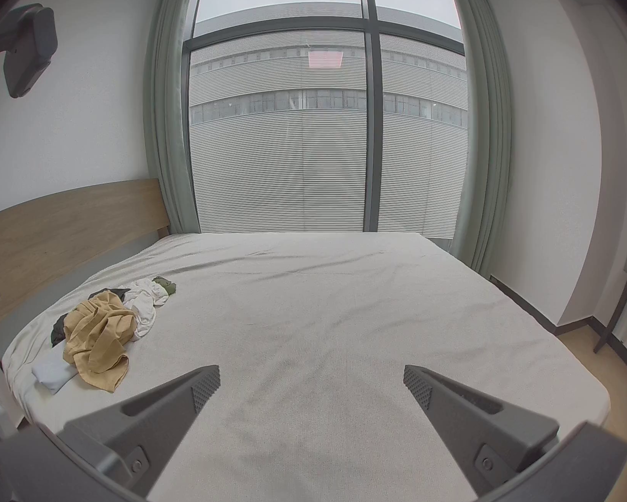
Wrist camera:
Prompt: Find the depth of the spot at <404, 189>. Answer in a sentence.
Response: I'd estimate 54.5 inches.

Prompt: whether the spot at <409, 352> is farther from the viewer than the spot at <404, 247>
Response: No

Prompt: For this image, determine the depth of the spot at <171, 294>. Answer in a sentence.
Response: The spot at <171, 294> sits about 24.2 inches away.

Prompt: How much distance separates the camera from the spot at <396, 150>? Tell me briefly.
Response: 51.2 inches or so.

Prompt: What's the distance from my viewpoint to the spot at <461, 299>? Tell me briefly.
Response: About 22.4 inches.

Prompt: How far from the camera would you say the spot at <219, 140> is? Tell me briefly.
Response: Looks like 53.6 inches.

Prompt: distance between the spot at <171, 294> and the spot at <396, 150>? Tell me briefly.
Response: roughly 62.1 inches

